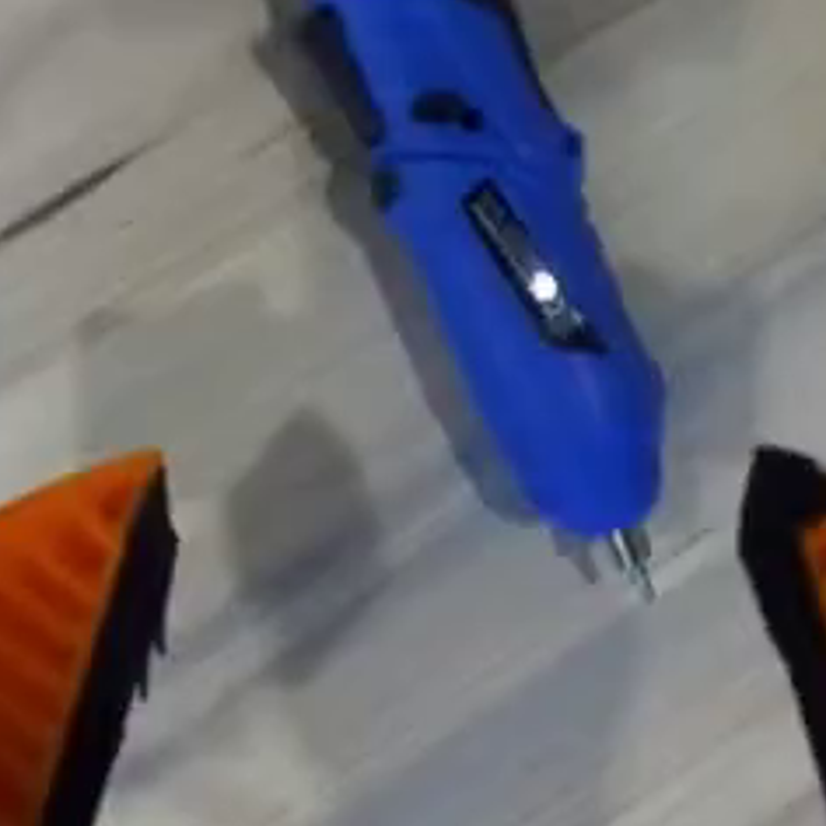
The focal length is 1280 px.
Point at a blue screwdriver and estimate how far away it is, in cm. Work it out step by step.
Pixel: (407, 33)
Opposite edges: (397, 232), (580, 144)
Size in pixels = sqrt((580 - 397)^2 + (232 - 144)^2) = 203 px
True size ≈ 5.0 cm
Depth = focal length * true size / size in pixels = 1280 * 5.0 / 203 = 31.5 cm
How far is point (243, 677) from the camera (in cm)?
34.7
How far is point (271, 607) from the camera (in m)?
0.347
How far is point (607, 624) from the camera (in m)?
0.370
